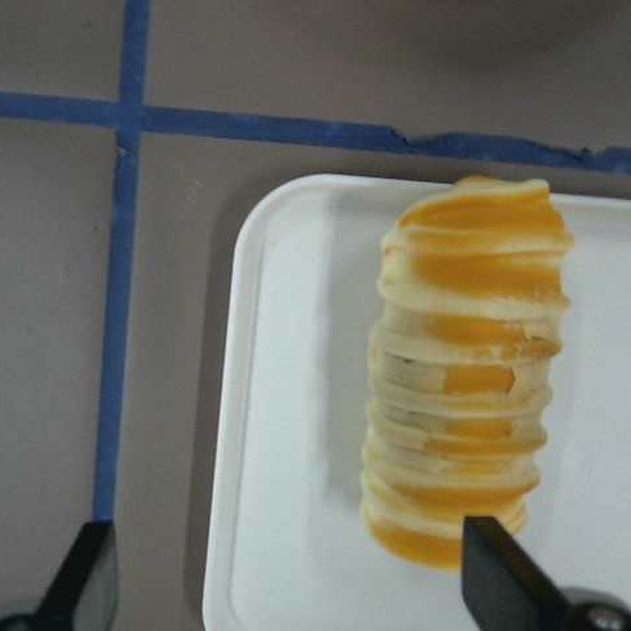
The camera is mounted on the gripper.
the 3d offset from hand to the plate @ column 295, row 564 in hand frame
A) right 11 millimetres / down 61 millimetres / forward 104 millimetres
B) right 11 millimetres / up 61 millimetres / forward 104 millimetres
A
